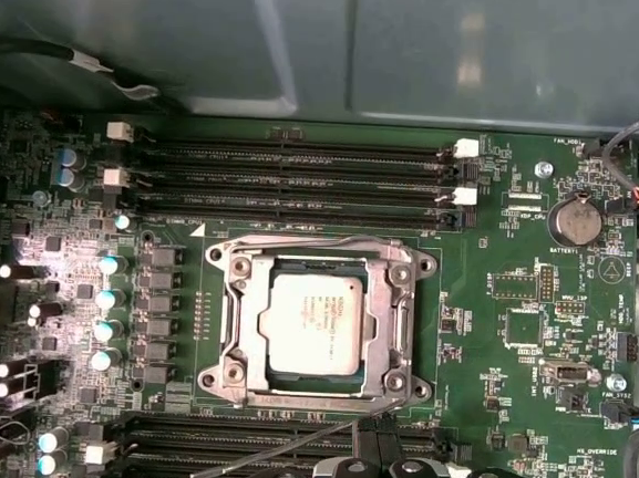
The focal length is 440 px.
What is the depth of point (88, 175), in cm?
19.8
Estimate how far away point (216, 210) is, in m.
0.197
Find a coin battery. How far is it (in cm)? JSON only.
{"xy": [575, 220], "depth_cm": 19.2}
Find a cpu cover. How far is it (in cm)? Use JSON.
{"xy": [246, 330], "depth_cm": 18.9}
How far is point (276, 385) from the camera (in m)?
0.191
